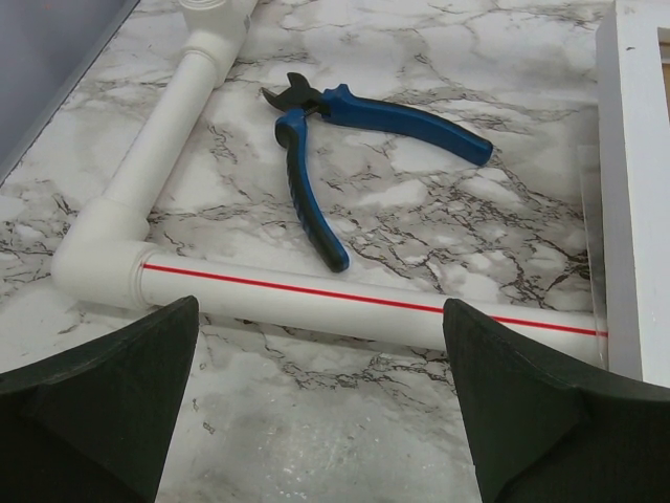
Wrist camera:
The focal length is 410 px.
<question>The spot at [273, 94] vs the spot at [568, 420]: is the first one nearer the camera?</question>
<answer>no</answer>
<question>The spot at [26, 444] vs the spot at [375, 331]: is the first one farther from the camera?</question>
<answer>no</answer>
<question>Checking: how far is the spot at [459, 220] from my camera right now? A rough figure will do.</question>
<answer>232 mm, roughly.</answer>
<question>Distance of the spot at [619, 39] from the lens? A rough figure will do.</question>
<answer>That's 208 mm.</answer>
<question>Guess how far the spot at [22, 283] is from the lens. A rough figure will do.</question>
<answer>The camera is 218 mm from the spot at [22, 283].</answer>
